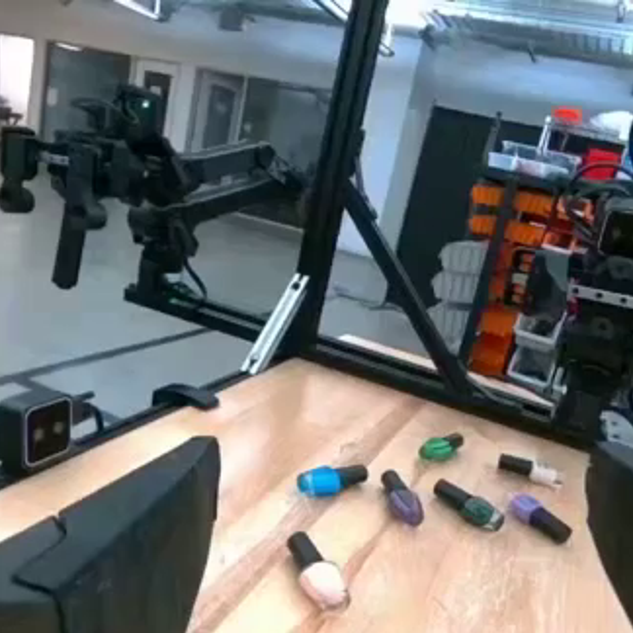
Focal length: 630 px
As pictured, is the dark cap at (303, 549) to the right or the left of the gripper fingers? Left.
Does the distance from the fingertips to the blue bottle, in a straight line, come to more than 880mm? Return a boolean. False
